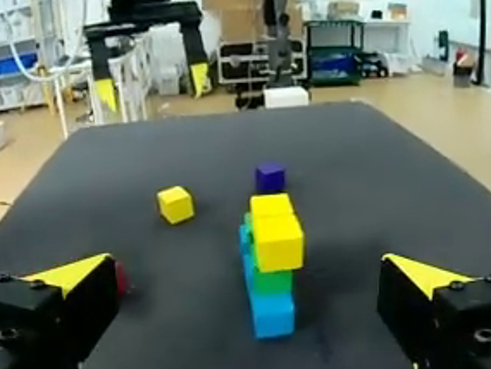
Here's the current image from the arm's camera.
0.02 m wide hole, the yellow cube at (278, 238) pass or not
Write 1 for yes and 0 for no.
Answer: 0
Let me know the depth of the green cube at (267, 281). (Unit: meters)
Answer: 0.258 m
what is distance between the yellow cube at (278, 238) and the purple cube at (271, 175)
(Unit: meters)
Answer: 0.229 m
